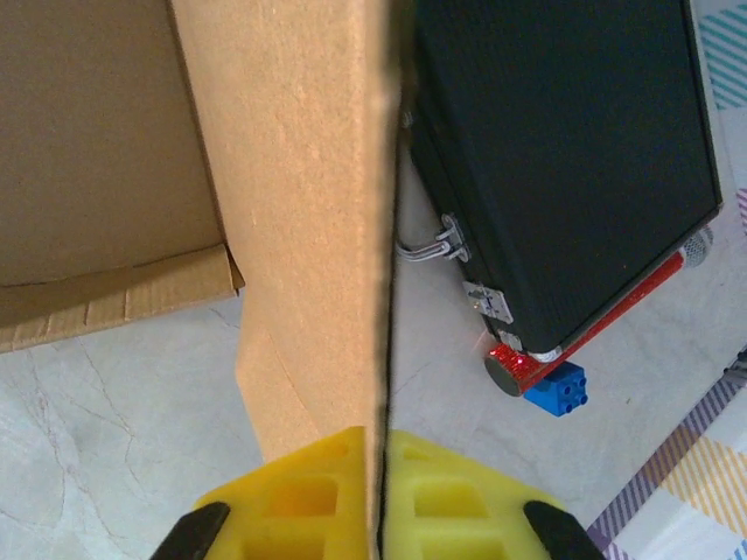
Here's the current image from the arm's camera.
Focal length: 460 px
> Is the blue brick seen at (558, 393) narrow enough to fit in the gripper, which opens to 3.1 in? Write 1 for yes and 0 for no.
1
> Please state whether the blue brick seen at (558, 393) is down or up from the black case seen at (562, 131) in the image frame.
down
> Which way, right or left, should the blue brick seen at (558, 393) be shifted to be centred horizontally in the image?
left
